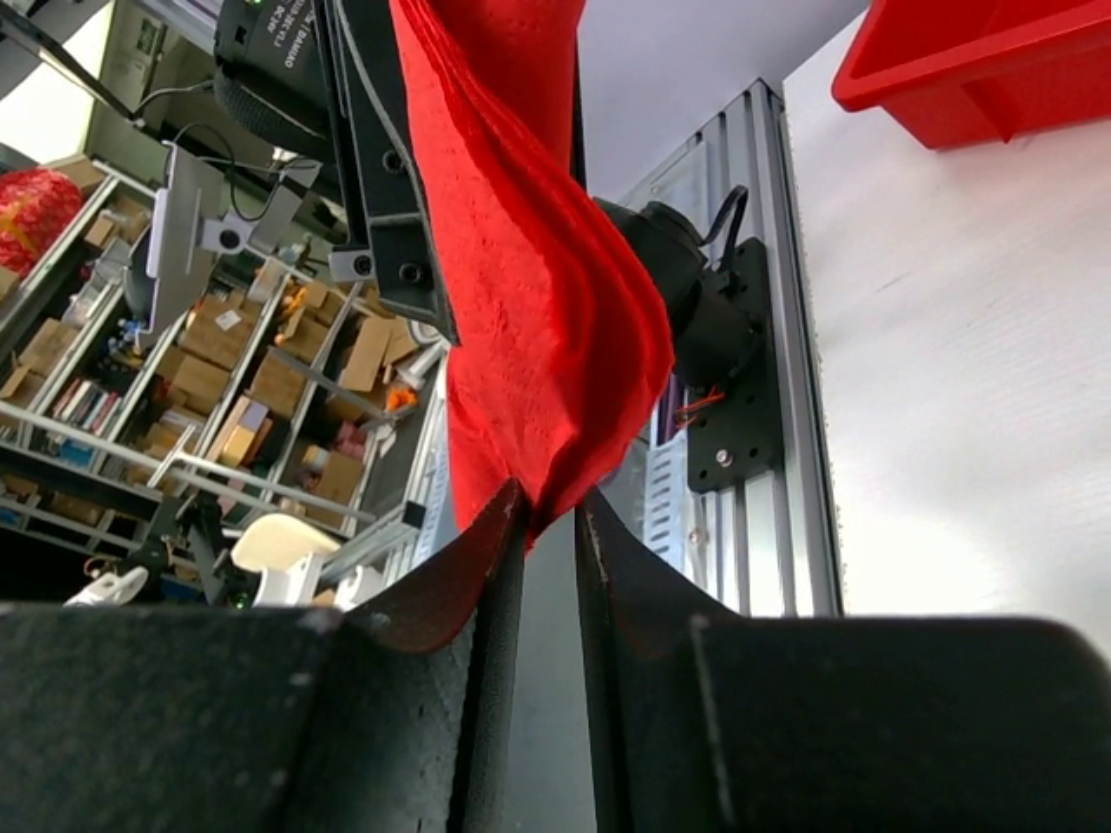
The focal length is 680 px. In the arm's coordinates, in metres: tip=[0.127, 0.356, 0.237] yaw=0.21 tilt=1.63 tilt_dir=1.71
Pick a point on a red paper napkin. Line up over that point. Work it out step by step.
Red paper napkin: pixel (561, 365)
Where the gripper would land: (1009, 743)
Gap right in the picture ≈ 0.047 m (as if seen from straight overhead; perspective puts the point's pixel left of the landing spot)
Gap up in the picture ≈ -0.025 m (as if seen from straight overhead; perspective puts the point's pixel above the landing spot)
Picture right, in the arm's axes = (cos(yaw), sin(yaw)) = (cos(0.21), sin(0.21)) = (0.978, 0.208)
Picture up, in the arm's axes = (-sin(yaw), cos(yaw)) = (-0.208, 0.978)
Move = gap right × picture right + gap up × picture up = 0.047 × (0.978, 0.208) + (-0.025) × (-0.208, 0.978) = (0.051, -0.015) m
Target = tip + move = (0.127, 0.356) + (0.051, -0.015) = (0.178, 0.341) m
Distance to move = √(0.051² + (-0.015)²) = 0.053 m
Lined up before the move (within 0.02 m)? 0.053 ≥ 0.02, so no
